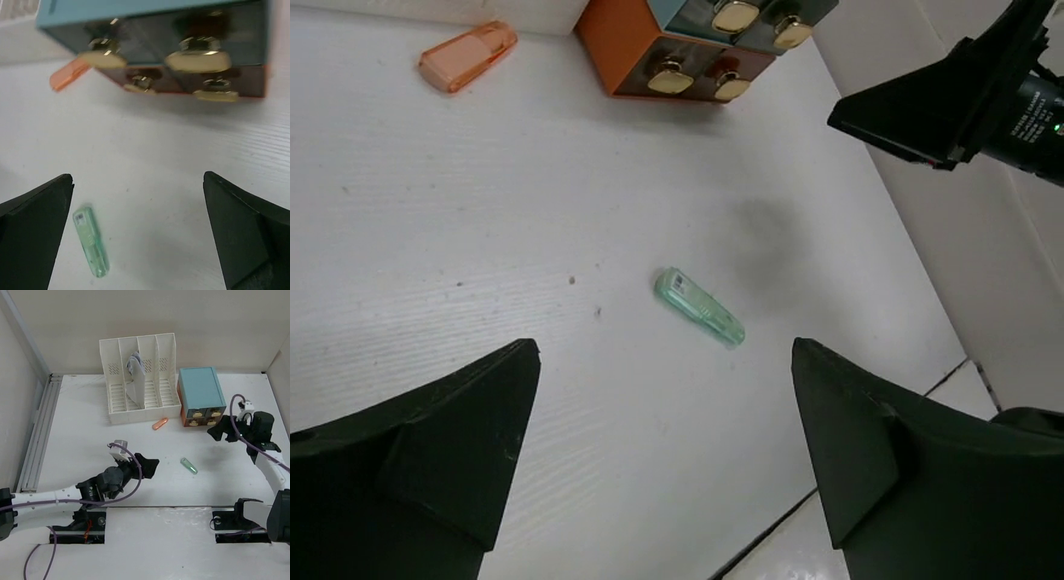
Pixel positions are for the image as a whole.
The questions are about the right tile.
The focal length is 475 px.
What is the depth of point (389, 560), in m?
0.077
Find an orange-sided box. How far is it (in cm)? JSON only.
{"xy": [702, 48], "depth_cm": 38.2}
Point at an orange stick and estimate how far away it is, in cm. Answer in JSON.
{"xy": [468, 56], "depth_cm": 30.7}
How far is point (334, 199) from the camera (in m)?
0.239
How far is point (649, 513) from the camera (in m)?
0.283
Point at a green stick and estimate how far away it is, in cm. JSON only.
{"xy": [699, 308], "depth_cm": 35.8}
